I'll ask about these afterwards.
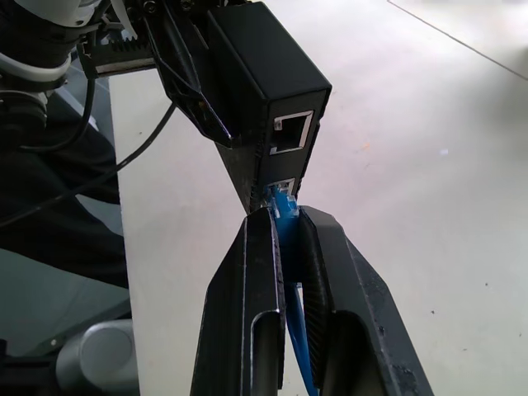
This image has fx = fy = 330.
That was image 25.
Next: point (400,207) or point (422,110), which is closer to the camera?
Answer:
Point (400,207)
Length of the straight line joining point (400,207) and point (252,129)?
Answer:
0.193 m
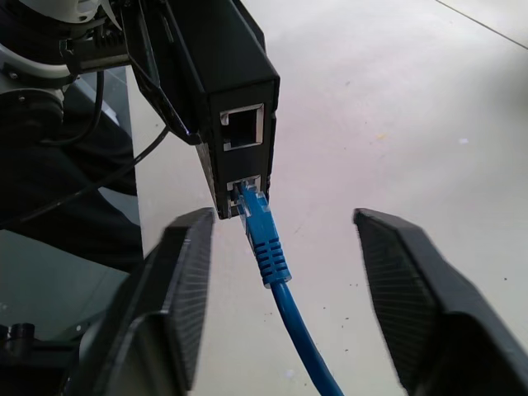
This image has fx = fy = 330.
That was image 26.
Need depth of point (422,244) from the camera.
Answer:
0.074 m
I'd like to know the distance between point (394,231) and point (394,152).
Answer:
0.213 m
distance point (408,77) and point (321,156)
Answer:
0.121 m
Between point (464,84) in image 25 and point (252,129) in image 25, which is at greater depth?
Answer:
Point (464,84) in image 25
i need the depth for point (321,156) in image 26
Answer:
0.287 m
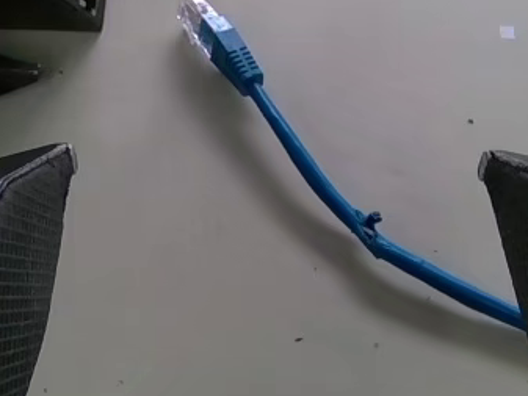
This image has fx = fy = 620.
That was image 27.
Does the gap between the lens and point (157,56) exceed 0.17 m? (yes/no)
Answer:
Yes
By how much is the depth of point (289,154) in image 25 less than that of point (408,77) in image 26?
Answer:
0.210 m
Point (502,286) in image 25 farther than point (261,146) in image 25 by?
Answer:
0.106 m
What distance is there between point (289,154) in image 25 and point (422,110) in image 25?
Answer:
0.252 m
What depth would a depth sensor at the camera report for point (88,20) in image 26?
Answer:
0.181 m
